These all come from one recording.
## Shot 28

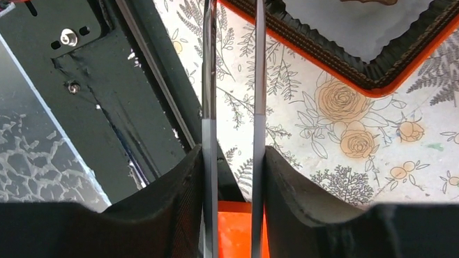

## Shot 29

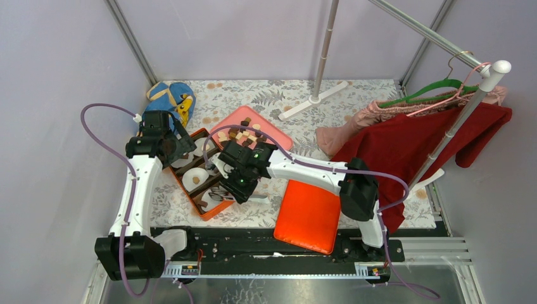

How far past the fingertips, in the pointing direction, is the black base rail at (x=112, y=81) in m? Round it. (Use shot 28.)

0.11 m

